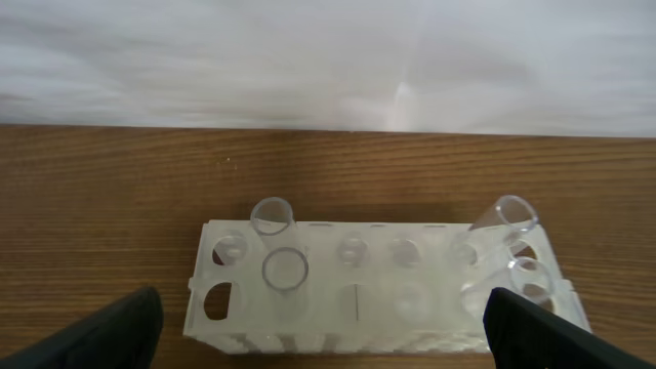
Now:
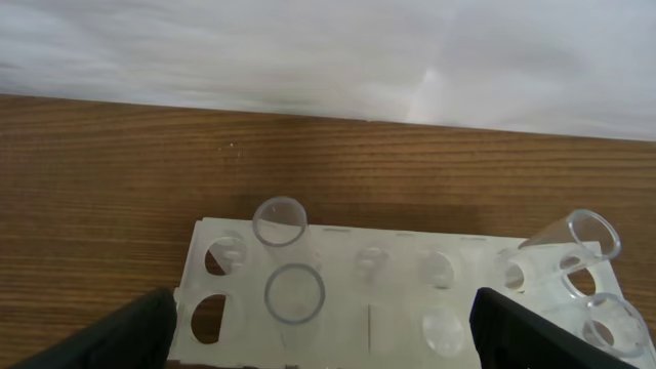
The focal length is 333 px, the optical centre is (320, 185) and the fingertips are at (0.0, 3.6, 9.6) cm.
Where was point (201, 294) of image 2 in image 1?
[211, 282]
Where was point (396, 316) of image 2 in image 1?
[372, 291]
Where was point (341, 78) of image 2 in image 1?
[324, 95]
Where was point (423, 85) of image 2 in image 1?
[397, 98]
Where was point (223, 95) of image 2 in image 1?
[219, 115]
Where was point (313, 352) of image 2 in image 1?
[304, 321]
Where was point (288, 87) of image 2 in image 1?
[277, 105]
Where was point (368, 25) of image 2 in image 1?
[344, 49]
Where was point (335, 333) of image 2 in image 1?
[322, 306]
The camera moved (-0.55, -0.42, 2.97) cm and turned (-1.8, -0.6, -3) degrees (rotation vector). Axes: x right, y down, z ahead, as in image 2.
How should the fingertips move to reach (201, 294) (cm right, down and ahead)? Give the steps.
Same point in image 1: (211, 282)
Lens distortion: small
With the camera's turn undone = (211, 282) rotated by (1.8, 0.6, 3) degrees = (211, 265)
Disparity in y = 265 - 294 = -29 px
Pixels from centre = 265 - 185 = 80 px
Depth = (focal length * move down - pixels from centre * move ahead) / disparity = (333 * (-0.42) - 80 * 2.97) / (-29) = (-139.86 - 237.6) / (-29) = -377.46 / (-29) = 13.0 cm
Right of the camera = (x - centre x) * depth / focal length = (201 - 320) * 13.0 / 333 = -4.6 cm
Down from the camera = (y - centre y) * depth / focal length = (294 - 185) * 13.0 / 333 = 4.3 cm
From the fingertips = (right, down, depth) - fingertips = (-4.6, 4.3, 13.0) - (0.0, 3.6, 9.6) = (-4.6, 0.7, 3.4) cm
Between the fingers? no
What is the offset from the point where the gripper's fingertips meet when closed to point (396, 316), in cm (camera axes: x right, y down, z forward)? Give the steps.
Same point in image 1: (372, 291)
Lens distortion: small
With the camera's turn undone = (372, 291) rotated by (1.8, 0.6, 3) degrees = (370, 282)
Disparity in y = 282 - 316 = -34 px
Pixels from centre = 282 - 185 = 97 px
Depth = (focal length * move down - pixels from centre * move ahead) / disparity = (333 * (-0.42) - 97 * 2.97) / (-34) = (-139.86 - 288.09) / (-34) = -427.95 / (-34) = 12.6 cm
Right of the camera = (x - centre x) * depth / focal length = (396 - 320) * 12.6 / 333 = 2.9 cm
Down from the camera = (y - centre y) * depth / focal length = (316 - 185) * 12.6 / 333 = 5.0 cm
From the fingertips = (right, down, depth) - fingertips = (2.9, 5.0, 12.6) - (0.0, 3.6, 9.6) = (2.9, 1.4, 3.0) cm
Between the fingers? no
